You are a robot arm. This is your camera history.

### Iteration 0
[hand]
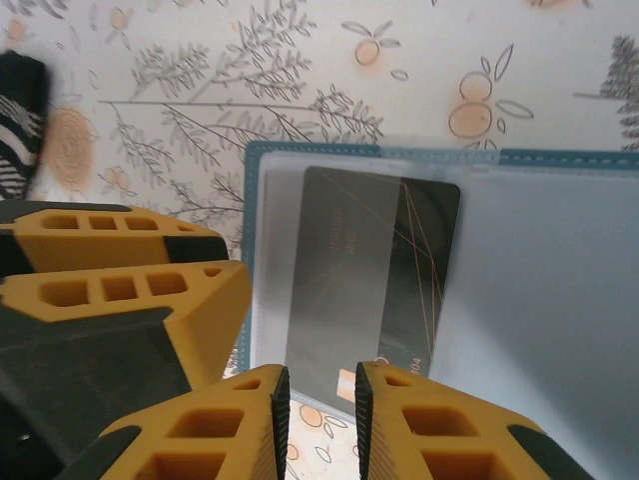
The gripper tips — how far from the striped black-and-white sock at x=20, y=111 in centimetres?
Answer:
approx. 24.2 centimetres

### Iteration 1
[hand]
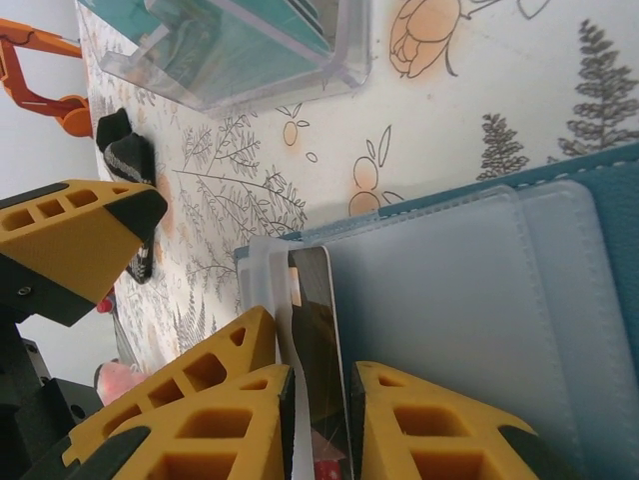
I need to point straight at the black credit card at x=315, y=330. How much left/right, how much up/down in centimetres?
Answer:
0.2 centimetres to the left; 0.1 centimetres up
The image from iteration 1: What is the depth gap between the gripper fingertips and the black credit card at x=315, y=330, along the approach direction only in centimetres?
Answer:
approx. 1.8 centimetres
